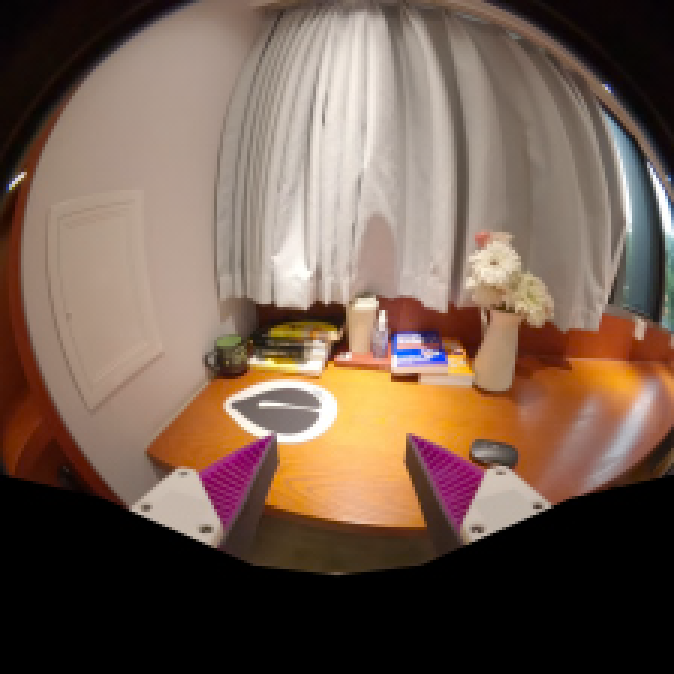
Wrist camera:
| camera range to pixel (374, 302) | 69.4 cm |
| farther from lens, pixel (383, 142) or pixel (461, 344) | Pixel (461, 344) |
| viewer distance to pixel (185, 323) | 55.8 cm |
